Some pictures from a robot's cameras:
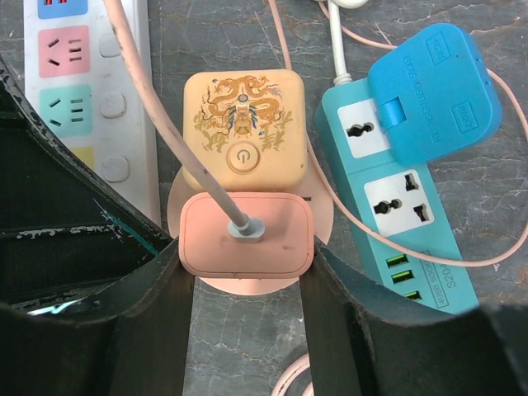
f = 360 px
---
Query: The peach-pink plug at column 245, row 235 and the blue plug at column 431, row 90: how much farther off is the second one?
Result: 7.6 cm
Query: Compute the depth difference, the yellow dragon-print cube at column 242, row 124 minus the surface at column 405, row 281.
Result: -4.7 cm
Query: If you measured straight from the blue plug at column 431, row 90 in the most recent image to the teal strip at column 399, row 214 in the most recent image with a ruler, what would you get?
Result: 7.0 cm
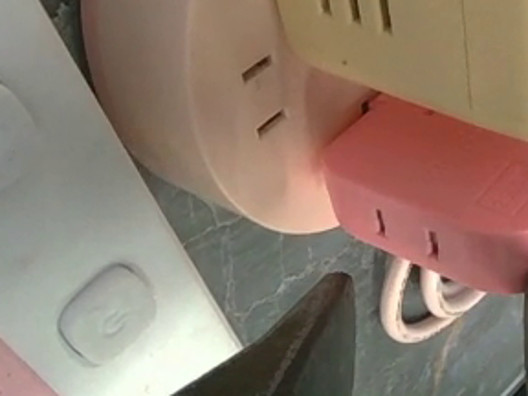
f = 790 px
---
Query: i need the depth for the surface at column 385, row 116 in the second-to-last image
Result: 20.9 cm
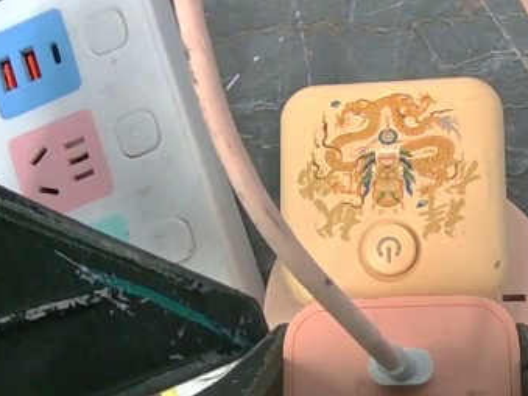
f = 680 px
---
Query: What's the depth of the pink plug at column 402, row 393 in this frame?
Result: 11.3 cm
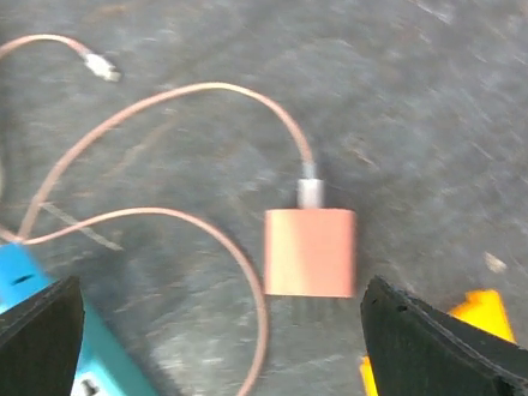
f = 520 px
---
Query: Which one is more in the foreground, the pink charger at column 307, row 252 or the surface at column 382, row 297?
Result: The surface at column 382, row 297
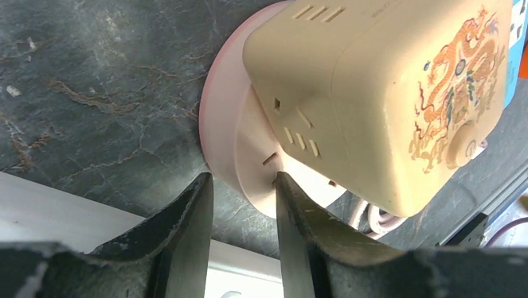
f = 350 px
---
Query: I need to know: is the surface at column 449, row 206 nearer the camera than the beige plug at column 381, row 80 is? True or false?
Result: False
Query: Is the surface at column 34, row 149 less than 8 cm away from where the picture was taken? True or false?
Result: False
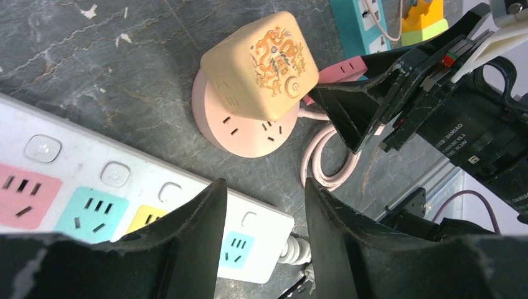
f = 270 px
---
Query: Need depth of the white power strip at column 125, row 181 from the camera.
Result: 18.6 cm
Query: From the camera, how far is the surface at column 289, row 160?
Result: 31.2 cm
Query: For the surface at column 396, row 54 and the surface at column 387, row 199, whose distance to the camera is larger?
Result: The surface at column 387, row 199
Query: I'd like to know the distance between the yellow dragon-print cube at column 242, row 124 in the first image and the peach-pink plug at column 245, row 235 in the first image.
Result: 6.7 cm
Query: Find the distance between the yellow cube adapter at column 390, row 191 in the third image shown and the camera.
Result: 16.2 cm
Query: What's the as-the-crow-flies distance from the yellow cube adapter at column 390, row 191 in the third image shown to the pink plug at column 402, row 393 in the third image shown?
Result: 6.1 cm
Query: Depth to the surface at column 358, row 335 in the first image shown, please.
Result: 6.6 cm
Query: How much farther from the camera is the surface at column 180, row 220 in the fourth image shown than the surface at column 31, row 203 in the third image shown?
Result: 14.7 cm
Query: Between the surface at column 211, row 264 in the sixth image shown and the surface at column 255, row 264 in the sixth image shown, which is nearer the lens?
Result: The surface at column 211, row 264 in the sixth image shown
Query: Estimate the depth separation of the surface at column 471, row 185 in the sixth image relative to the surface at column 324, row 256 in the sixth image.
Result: 55.5 cm
